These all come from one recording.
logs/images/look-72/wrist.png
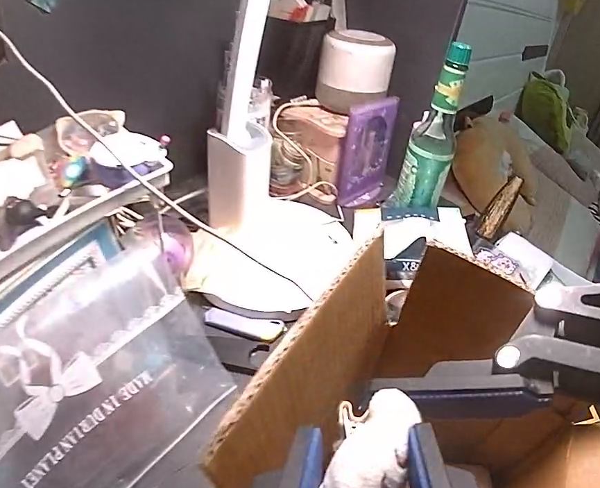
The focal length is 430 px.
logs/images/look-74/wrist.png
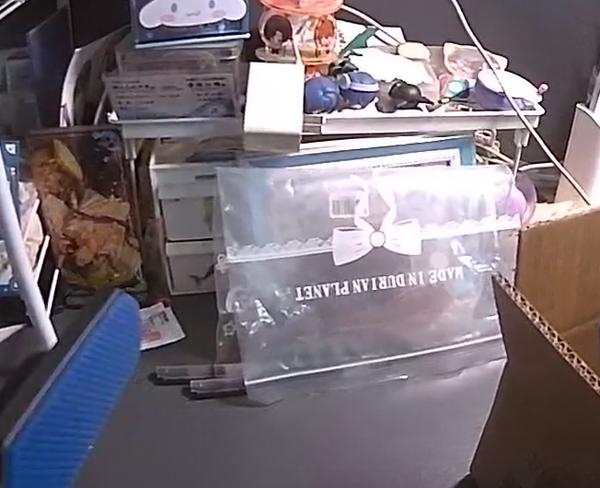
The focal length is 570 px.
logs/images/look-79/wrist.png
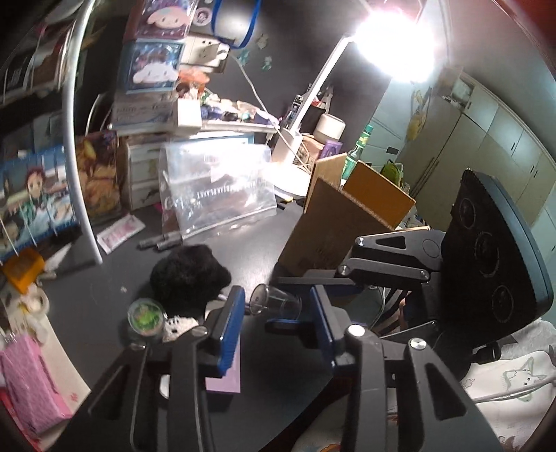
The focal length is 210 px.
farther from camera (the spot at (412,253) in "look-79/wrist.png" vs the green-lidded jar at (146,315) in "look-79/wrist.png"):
the green-lidded jar at (146,315) in "look-79/wrist.png"
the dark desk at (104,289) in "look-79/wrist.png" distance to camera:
8.3 inches
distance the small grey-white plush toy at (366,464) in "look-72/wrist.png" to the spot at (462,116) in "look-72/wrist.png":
36.5 inches
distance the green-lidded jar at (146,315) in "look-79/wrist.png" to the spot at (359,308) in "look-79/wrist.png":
13.1 inches
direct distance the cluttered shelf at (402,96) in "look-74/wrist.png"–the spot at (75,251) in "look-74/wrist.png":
11.5 inches
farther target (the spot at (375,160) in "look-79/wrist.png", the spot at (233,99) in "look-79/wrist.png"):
the spot at (375,160) in "look-79/wrist.png"
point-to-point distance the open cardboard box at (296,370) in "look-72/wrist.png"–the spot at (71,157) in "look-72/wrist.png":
10.0 inches
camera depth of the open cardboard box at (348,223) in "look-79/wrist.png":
9.4 inches
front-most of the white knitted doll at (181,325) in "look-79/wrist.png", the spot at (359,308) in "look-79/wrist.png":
the white knitted doll at (181,325) in "look-79/wrist.png"
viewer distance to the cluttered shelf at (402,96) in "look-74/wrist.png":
16.3 inches
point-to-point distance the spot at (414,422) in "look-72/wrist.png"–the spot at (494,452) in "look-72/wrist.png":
8.1 inches
